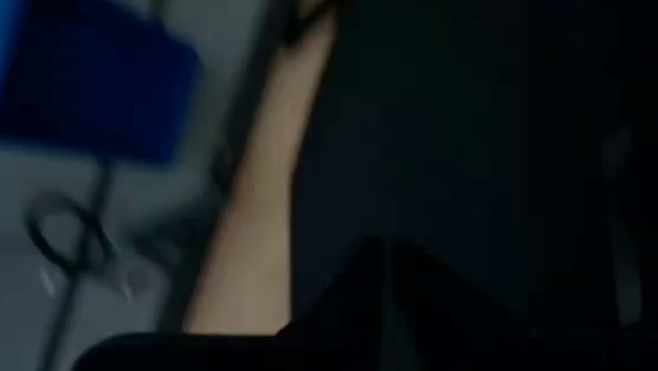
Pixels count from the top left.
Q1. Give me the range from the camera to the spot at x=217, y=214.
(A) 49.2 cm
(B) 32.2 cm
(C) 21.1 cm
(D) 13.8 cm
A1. B

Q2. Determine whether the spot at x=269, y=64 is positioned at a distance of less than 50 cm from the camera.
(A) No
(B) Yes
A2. B

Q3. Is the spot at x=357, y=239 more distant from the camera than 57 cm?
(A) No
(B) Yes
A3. A

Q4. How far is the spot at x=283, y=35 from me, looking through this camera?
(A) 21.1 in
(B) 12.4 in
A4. B

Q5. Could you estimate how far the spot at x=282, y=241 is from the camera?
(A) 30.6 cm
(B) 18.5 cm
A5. A

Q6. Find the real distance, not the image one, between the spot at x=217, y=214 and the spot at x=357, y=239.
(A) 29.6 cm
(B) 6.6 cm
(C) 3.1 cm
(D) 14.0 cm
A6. D

